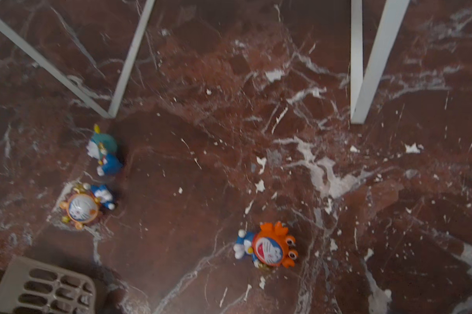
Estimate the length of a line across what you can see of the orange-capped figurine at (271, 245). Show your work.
Actual span ≈ 5.1 cm
Edge pixels: (234, 250), (295, 243)
Span in the image = √((295 − 234)² + (250 − 243)²) = 61 px
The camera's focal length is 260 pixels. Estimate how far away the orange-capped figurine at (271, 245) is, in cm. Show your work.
Depth = focal length × actual span ÷ span in the image = 260 × 5.1 ÷ 61 = 21.7 cm
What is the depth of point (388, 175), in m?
0.236
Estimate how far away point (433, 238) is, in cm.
21.2
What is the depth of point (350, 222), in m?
0.229
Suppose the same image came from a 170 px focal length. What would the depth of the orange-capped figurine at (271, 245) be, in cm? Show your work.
Depth = focal length × actual span ÷ span in the image = 170 × 5.1 ÷ 61 = 14.2 cm
